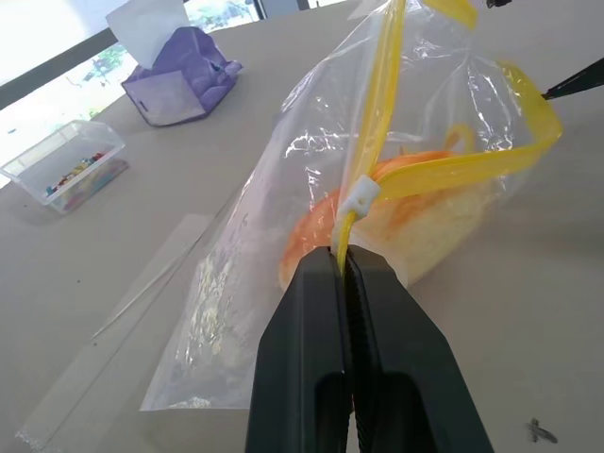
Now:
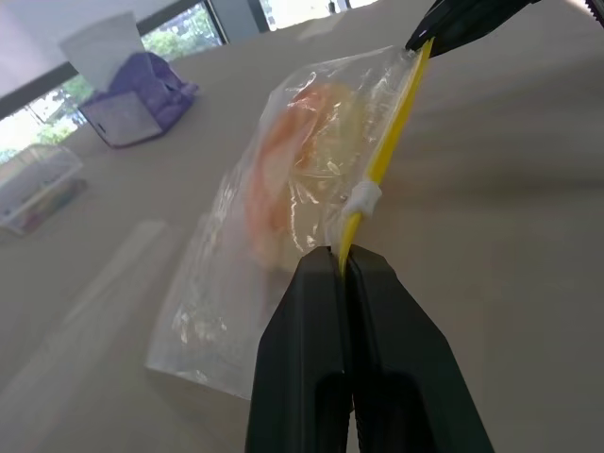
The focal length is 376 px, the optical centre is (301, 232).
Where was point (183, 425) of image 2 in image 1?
out of view
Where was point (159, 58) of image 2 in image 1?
[204, 33]
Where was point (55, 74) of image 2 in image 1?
[97, 40]
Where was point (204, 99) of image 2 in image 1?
[248, 78]
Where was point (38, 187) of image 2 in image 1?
[79, 164]
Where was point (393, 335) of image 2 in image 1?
on the gripper
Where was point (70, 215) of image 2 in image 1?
[111, 198]
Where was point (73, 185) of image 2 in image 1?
[114, 165]
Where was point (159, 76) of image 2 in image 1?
[204, 54]
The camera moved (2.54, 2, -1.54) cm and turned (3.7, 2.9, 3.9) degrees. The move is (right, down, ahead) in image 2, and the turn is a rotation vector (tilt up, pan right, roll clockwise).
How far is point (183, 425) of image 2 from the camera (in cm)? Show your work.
Same point in image 1: out of view, so can't triangulate
Depth ≈ 15.2 cm
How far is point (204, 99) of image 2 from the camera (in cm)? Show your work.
Same point in image 1: (248, 78)
Lens distortion: small
With the camera's turn undone = (248, 78) rotated by (-3.7, -2.9, -3.9) degrees = (221, 109)
Parallax in x = 221 - 204 = 17 px
Pixels from centre = 221 - 301 = -80 px
Depth = (focal length · move right - pixels from centre · move ahead) / parallax = (376 · 2.54 - (-80) · (-1.54)) / 17 = (955.04 - 123.2) / 17 = 831.84 / 17 = 48.9 cm
